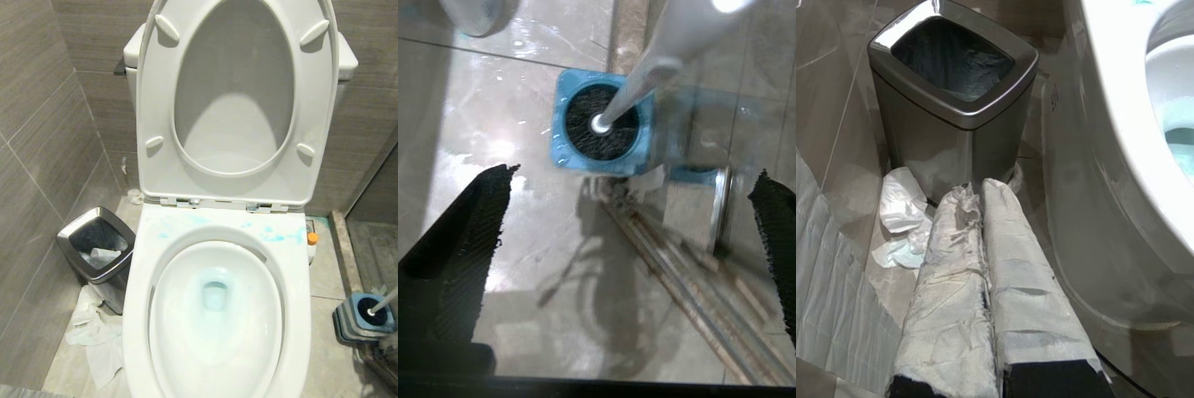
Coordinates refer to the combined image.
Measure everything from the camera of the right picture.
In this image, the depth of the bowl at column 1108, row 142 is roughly 452 millimetres.
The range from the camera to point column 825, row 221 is 293 millimetres.
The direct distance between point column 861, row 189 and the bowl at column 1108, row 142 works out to 435 millimetres.
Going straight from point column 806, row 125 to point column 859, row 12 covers 259 millimetres.
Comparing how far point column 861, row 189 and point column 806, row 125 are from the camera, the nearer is point column 806, row 125.
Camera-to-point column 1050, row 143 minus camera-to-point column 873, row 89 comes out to 180 millimetres.
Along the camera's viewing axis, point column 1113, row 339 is 820 millimetres out.
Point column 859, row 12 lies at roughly 650 millimetres from the camera.
